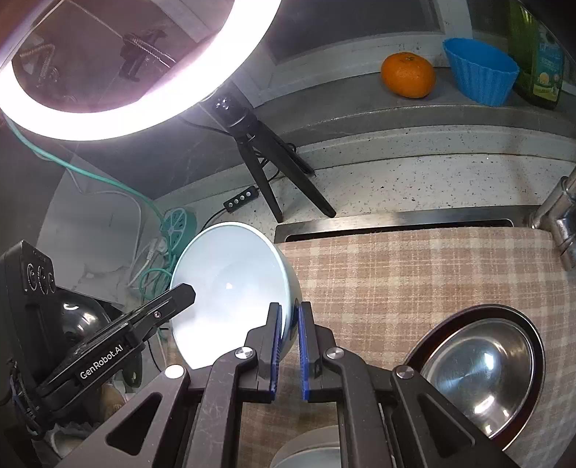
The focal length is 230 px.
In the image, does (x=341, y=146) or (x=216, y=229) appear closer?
(x=216, y=229)

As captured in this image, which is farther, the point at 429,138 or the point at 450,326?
the point at 429,138

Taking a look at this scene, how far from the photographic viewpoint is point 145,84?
0.433ft

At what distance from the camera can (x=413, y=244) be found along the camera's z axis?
0.219 meters

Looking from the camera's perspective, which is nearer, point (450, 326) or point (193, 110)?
point (450, 326)

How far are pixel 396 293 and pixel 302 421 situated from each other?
18.0cm

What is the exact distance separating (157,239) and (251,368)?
1.456 ft

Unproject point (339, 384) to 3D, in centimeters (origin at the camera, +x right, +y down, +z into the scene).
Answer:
(1.8, 5.1, 6.3)

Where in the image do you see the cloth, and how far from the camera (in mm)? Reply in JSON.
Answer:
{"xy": [416, 274], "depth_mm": 206}

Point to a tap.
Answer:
(559,216)

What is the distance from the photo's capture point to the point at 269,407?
214 mm

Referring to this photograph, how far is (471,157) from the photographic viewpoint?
24.3 centimetres

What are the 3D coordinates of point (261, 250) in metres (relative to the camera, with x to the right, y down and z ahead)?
(-0.017, 0.010, 0.144)

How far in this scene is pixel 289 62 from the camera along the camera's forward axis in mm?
303

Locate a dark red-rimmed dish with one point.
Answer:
(482, 366)

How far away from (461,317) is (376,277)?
116 mm

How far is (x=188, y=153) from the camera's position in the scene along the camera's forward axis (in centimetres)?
37.0

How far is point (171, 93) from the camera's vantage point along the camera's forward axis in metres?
0.146

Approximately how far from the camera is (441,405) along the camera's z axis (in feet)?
0.136

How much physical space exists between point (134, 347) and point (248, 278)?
0.302 ft
